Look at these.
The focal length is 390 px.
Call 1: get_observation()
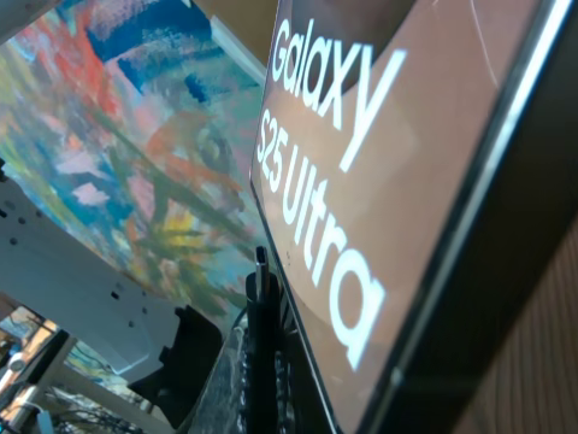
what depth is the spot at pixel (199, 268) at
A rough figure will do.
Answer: The spot at pixel (199, 268) sits about 138 cm away.
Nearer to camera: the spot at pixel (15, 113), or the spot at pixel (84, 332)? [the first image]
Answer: Looks like the spot at pixel (84, 332).
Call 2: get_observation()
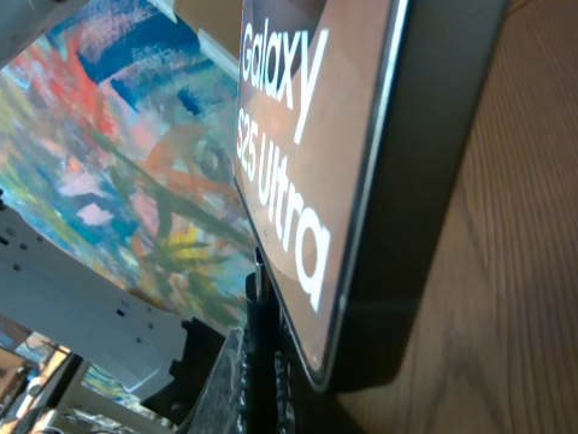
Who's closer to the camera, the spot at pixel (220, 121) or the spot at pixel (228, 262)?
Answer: the spot at pixel (220, 121)
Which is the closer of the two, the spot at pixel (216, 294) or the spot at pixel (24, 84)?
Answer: The spot at pixel (24, 84) is nearer the lens.
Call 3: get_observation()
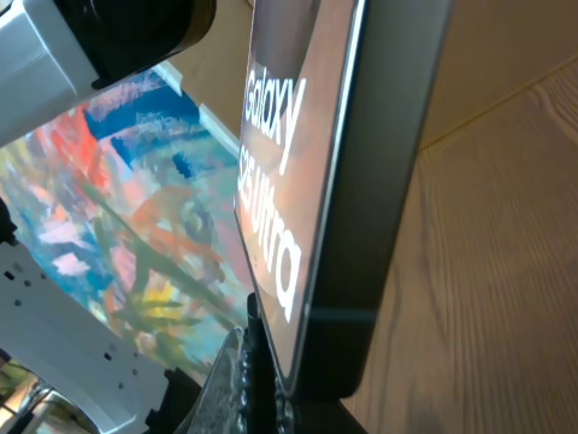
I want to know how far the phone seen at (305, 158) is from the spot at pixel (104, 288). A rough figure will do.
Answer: Looks like 141 cm.
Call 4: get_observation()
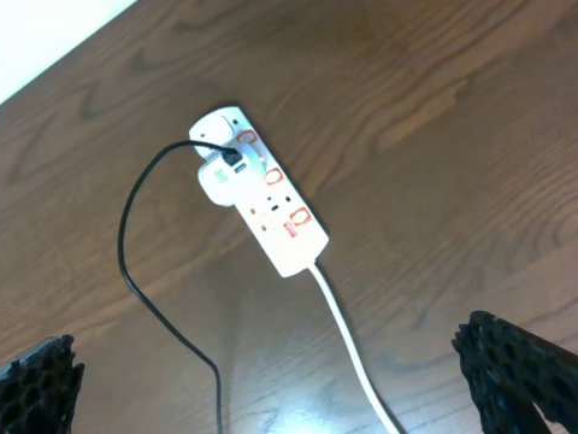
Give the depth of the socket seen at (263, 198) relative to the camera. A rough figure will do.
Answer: It's 43 cm away.
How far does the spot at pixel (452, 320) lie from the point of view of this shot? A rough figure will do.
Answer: 42 cm, roughly.
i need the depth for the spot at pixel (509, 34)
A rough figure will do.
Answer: Its depth is about 45 cm.
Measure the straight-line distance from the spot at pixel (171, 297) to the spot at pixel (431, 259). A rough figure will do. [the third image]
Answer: About 93 cm apart.
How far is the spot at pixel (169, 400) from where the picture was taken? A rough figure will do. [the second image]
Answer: I'd say 33 cm.
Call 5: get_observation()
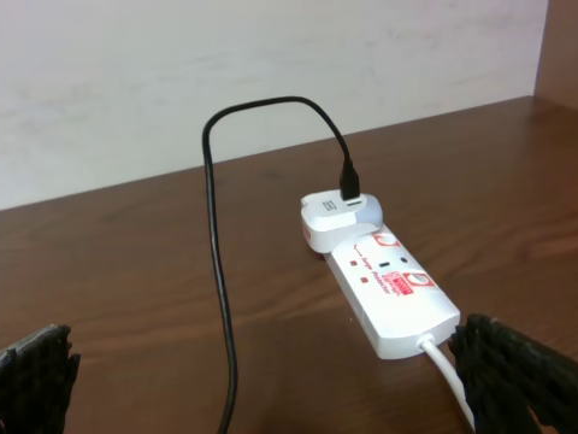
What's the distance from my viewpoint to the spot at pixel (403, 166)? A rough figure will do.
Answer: The depth is 52 cm.
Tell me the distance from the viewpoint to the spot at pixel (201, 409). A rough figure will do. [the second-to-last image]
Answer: About 44 cm.
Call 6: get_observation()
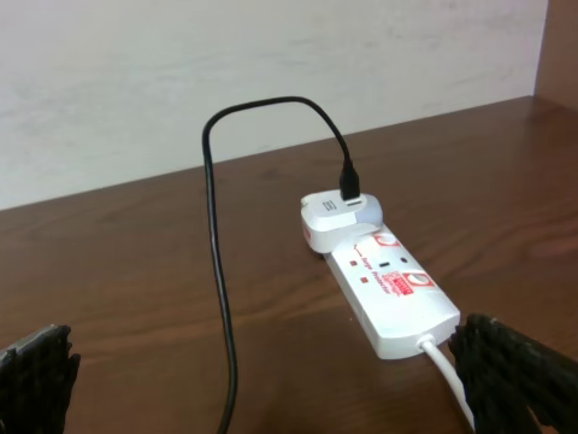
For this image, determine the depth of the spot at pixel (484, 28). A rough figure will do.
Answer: It's roughly 61 cm from the lens.
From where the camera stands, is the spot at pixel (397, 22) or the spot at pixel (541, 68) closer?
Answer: The closer one is the spot at pixel (397, 22).
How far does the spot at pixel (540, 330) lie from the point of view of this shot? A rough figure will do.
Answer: Roughly 29 cm from the viewpoint.
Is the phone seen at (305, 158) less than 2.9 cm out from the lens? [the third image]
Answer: no
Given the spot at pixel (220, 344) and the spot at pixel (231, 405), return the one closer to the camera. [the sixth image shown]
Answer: Pretty sure it's the spot at pixel (231, 405).
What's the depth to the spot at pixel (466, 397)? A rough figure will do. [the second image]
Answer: 31 cm or so.
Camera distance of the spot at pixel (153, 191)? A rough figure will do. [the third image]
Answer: The depth is 98 cm.
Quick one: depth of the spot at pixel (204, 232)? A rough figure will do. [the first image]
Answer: Approximately 121 cm.
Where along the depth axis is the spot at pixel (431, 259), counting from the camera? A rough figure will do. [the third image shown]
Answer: It's 51 cm away.
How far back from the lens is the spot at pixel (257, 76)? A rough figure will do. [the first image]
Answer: Looks like 77 cm.
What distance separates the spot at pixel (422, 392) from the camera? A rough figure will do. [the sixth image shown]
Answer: 26 cm, roughly.
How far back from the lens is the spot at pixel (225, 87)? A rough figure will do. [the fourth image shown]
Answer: 47 cm from the camera.
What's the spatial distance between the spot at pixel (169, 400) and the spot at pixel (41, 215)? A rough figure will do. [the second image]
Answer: Approximately 128 cm.
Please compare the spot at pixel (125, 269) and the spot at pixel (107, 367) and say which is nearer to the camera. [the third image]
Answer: The spot at pixel (107, 367) is in front.
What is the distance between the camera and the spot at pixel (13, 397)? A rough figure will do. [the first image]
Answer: Maybe 126 cm.
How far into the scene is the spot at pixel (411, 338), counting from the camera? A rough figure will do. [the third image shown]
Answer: 44 cm.
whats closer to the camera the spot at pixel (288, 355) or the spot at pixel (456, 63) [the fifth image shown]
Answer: It looks like the spot at pixel (288, 355) is nearer.
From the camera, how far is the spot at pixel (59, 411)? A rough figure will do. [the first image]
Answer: 122 cm.
